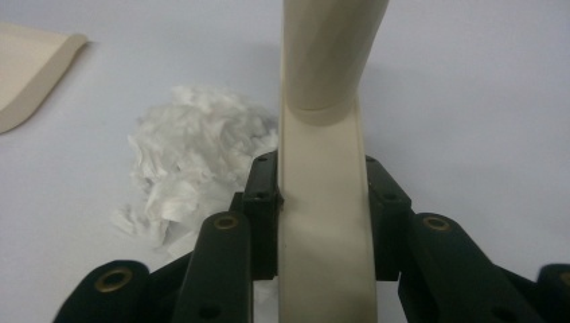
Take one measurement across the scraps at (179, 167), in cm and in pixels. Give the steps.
Actual span ≈ 10.4 cm
Opposite edges: (128, 232), (238, 94)
Span in the image = sqrt((238 - 128)^2 + (232 - 94)^2) = 176 px
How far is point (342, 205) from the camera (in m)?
0.084
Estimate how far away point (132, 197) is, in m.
0.180
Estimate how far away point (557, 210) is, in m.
0.165
